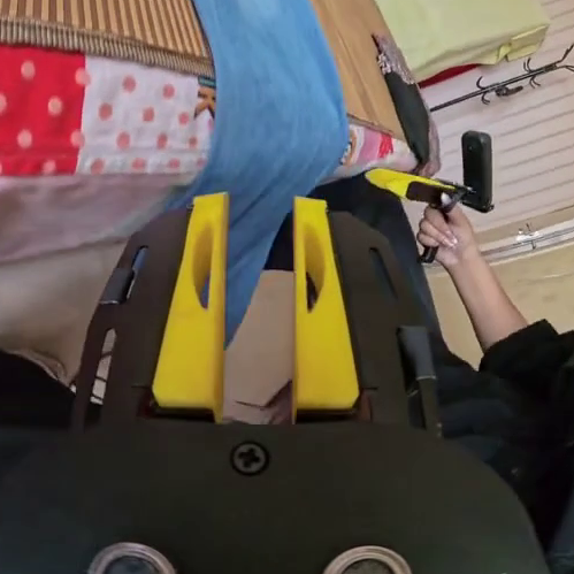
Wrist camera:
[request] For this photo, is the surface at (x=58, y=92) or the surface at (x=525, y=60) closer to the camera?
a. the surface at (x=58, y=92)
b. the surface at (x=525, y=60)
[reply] a
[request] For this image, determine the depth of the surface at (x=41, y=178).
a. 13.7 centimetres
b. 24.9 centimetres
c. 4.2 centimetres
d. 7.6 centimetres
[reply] a
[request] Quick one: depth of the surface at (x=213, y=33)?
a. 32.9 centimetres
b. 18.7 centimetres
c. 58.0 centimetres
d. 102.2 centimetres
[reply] b
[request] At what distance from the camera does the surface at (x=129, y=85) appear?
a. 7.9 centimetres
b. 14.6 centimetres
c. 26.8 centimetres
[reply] b
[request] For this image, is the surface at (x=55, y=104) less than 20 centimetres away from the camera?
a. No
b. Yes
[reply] b
